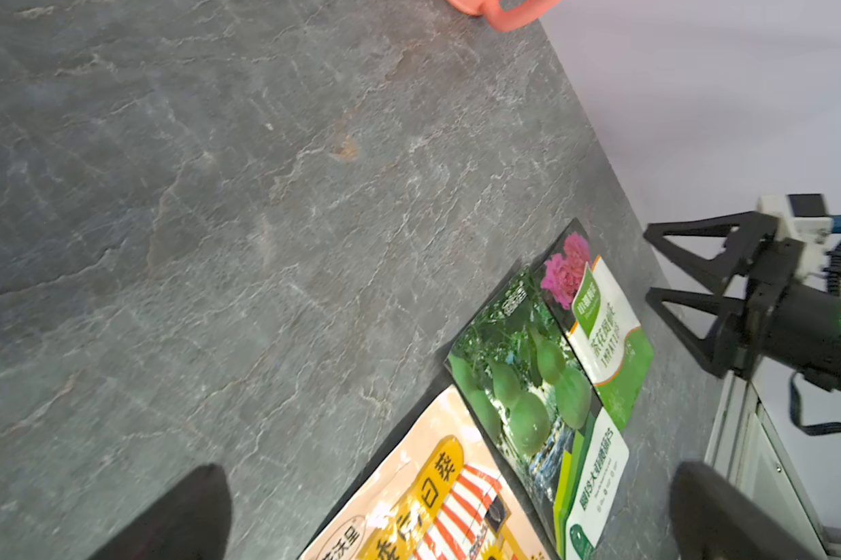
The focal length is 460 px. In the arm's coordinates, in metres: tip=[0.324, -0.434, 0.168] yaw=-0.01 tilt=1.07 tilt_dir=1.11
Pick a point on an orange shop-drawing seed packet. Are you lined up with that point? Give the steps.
Orange shop-drawing seed packet: pixel (440, 541)
Going straight down, the gripper lands at: (230, 477)
Gap right in the picture ≈ 0.115 m
Gap up in the picture ≈ -0.031 m
Picture right, in the arm's axes = (cos(yaw), sin(yaw)) = (cos(-0.01), sin(-0.01)) = (1.000, -0.010)
Picture up, in the arm's axes = (-sin(yaw), cos(yaw)) = (0.010, 1.000)
Move = gap right × picture right + gap up × picture up = 0.115 × (1.000, -0.010) + (-0.031) × (0.010, 1.000) = (0.115, -0.032) m
New position = tip + move = (0.324, -0.434) + (0.115, -0.032) = (0.439, -0.466) m
Length of the move = √(0.115² + (-0.032)²) = 0.119 m
Lined up (within 0.02 m)? 0.119 ≥ 0.02, so no
